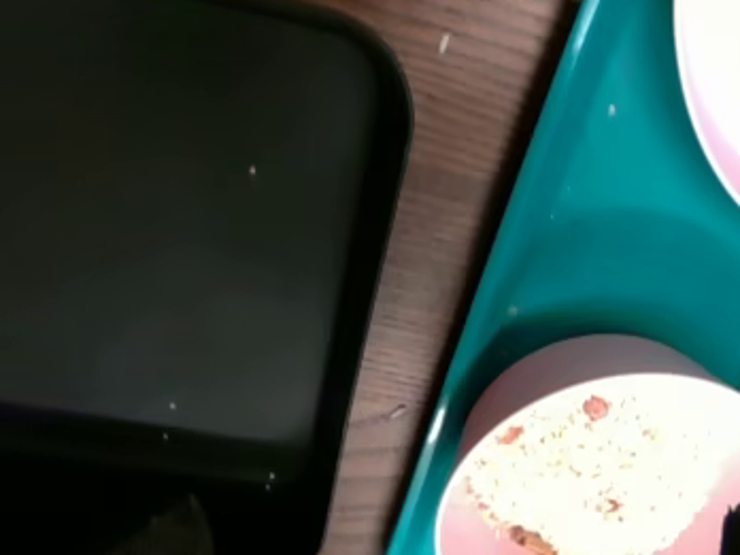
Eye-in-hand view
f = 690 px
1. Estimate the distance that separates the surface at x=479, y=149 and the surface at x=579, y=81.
37 mm or so.
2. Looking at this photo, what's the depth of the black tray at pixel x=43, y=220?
The depth is 229 mm.
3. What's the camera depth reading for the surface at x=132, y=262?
233 mm.
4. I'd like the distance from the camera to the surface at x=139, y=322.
It's 242 mm away.
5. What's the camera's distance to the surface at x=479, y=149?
It's 212 mm away.
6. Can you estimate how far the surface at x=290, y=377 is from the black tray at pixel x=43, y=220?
They're about 92 mm apart.
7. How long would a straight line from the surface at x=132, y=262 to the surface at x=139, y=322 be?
About 22 mm, straight-line.
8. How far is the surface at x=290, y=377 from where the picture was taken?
Approximately 248 mm.
